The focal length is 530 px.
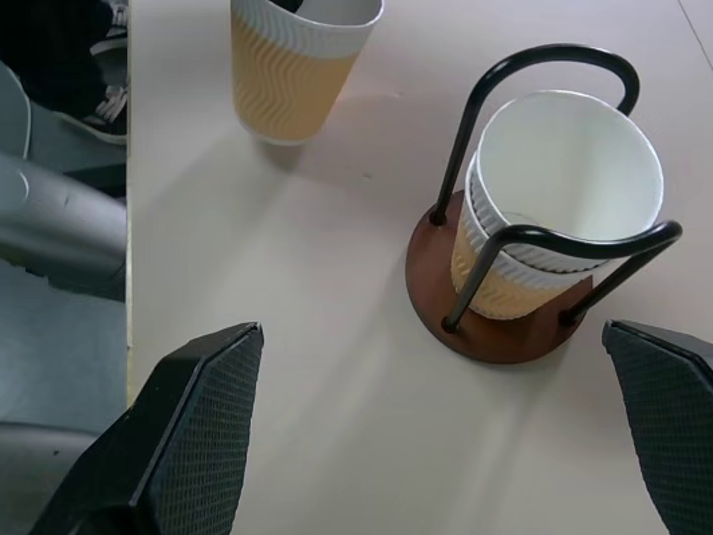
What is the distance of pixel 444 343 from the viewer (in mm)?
284

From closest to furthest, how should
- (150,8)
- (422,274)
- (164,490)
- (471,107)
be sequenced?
(164,490), (471,107), (422,274), (150,8)

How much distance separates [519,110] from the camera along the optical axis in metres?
0.21

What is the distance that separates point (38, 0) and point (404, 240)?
90.7 cm

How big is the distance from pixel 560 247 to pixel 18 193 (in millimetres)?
482

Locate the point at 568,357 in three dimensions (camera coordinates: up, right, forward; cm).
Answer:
(-5.0, 11.8, 28.7)

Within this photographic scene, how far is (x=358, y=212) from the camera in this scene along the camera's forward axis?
0.32 metres

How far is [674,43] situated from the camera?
0.39 meters

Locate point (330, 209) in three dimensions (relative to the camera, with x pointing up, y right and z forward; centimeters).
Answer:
(3.4, -1.5, 31.8)

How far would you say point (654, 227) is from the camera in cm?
18.2

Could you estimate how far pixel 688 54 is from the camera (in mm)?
385

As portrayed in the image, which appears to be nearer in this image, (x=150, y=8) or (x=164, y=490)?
(x=164, y=490)

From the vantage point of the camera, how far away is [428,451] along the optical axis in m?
0.27

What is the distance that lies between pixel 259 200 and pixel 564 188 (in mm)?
172

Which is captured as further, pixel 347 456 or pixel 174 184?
pixel 174 184

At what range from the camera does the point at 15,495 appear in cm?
40.2

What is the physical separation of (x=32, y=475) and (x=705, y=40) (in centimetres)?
61.5
